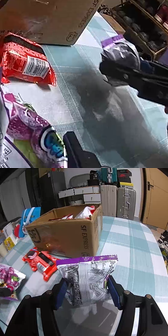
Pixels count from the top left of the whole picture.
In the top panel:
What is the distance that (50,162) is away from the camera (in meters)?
0.101

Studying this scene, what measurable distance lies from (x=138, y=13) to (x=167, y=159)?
2071 millimetres

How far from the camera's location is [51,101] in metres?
0.258

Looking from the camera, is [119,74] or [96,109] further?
[96,109]

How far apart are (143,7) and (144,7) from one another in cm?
1.1

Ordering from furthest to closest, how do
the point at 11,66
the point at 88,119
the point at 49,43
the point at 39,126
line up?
the point at 49,43 > the point at 88,119 > the point at 11,66 > the point at 39,126

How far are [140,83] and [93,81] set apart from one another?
13.3 cm

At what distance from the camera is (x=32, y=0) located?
0.241 m

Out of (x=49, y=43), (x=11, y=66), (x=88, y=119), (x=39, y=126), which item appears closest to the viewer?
(x=39, y=126)

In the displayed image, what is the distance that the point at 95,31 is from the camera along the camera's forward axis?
1.708ft

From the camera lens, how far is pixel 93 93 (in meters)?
0.324

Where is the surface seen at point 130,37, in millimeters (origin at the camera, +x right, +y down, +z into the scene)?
(552, -523, 2082)

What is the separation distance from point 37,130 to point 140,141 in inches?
10.30

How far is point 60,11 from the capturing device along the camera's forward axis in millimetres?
286

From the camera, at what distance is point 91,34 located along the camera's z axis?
0.492m

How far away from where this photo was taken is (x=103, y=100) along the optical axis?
32.8 centimetres

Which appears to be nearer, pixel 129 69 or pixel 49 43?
pixel 129 69

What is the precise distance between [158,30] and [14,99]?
7.074ft

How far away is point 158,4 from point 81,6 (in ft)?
6.328

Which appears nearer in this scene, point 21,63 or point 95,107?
point 21,63

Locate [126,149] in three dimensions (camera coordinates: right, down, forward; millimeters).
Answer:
(74, 101, 285)

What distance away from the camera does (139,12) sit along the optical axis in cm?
209.7

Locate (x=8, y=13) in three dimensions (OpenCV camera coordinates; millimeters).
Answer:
(-102, -101, 235)
